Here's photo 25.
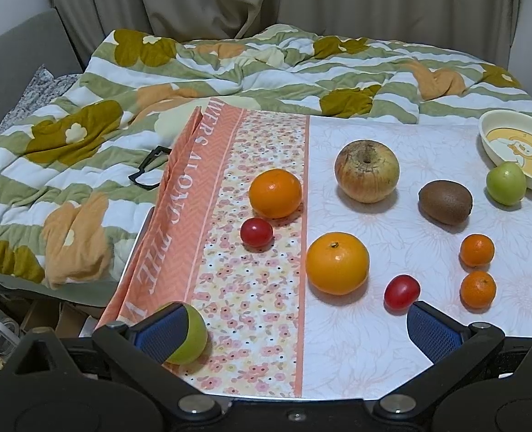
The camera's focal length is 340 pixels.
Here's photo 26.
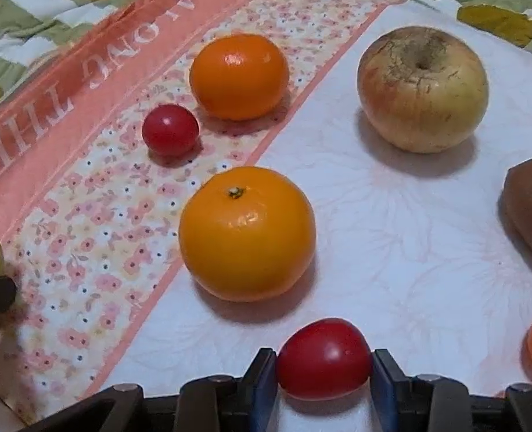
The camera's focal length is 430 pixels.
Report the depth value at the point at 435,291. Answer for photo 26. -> 189 mm
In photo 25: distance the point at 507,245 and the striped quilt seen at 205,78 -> 967 mm
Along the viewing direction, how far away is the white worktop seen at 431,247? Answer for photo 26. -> 202 mm
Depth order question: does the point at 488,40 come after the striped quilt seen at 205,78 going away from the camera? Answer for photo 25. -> yes
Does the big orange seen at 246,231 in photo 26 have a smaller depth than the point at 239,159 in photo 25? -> yes
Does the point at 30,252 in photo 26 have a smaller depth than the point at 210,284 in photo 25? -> yes
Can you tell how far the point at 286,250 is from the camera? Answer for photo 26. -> 167 mm
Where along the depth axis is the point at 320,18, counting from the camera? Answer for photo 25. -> 1379 mm
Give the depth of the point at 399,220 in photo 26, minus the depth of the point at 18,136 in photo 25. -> -559 mm
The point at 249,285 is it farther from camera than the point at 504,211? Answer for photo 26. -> no
